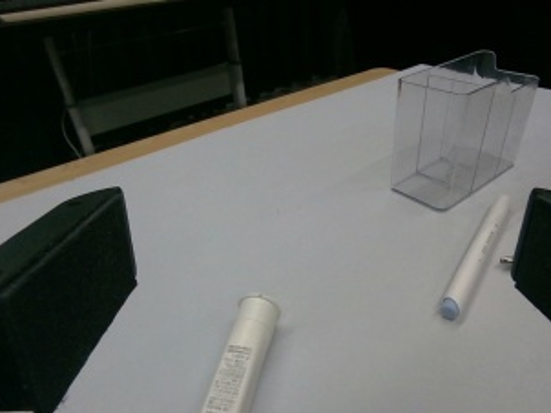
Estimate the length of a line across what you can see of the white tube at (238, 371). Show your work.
Physical size ≈ 2.1 cm
Edge pixels: (219, 364), (257, 378)
Size in the image = sqrt((257 - 219)^2 + (378 - 364)^2) = 40 px
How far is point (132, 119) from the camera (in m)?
1.774
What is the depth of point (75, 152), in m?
1.731
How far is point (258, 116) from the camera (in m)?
0.610
